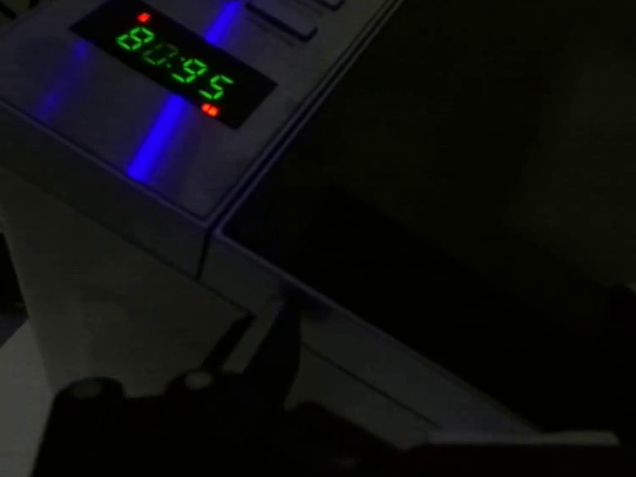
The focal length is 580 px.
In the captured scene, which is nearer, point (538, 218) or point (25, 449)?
point (538, 218)

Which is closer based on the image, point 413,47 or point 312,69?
point 312,69

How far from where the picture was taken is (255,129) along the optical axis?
0.166 m

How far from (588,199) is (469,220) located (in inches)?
1.93

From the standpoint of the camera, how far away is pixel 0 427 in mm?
402

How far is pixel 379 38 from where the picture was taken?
204 millimetres

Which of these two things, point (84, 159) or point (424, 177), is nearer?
point (84, 159)

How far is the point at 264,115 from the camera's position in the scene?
170 mm

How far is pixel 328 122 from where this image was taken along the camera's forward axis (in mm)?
176

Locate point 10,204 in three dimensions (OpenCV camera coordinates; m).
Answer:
(-0.096, -0.011, 0.183)

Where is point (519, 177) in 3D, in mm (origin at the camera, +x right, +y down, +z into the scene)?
(65, -20, 187)

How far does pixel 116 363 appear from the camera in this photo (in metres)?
0.245

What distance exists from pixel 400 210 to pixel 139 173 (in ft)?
0.235

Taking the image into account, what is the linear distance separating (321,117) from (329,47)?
3.1 cm

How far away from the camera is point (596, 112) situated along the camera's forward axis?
0.219m

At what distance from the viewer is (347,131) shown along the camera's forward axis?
17.6 cm

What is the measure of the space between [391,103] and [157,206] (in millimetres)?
84

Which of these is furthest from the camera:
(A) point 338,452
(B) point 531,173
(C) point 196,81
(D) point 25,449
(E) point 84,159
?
(D) point 25,449

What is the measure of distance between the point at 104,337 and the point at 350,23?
15.1 cm

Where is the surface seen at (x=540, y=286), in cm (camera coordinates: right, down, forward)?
(6.4, 1.4, 16.6)

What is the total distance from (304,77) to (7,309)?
1.179ft

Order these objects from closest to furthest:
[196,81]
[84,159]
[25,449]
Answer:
1. [84,159]
2. [196,81]
3. [25,449]

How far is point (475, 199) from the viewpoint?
0.581ft
